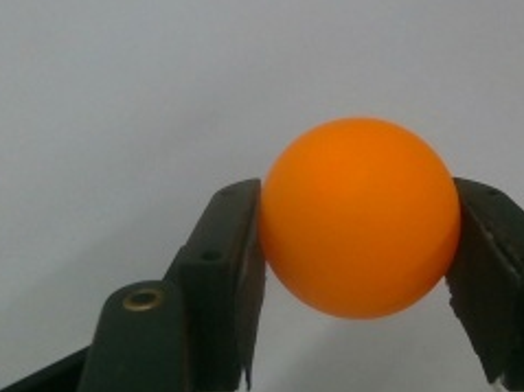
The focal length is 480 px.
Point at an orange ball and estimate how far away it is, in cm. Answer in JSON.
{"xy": [358, 217], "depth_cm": 7.1}
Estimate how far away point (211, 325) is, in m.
0.072
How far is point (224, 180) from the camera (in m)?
0.207
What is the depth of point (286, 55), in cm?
25.2
